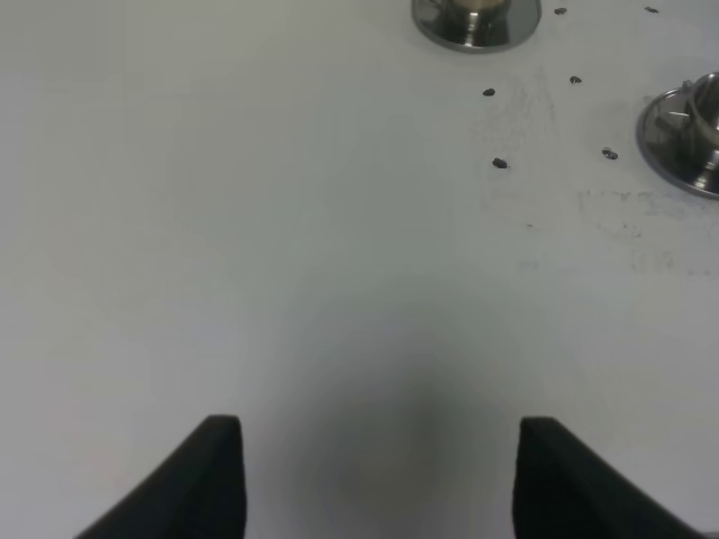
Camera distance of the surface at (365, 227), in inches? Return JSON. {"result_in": 15.3}
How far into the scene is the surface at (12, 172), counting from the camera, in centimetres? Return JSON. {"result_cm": 39.7}
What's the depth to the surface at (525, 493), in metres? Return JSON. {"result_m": 0.108}
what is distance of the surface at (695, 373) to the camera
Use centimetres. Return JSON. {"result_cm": 35.0}
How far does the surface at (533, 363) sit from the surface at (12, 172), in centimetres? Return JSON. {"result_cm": 31.1}
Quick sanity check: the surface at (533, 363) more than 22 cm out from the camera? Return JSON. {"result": true}
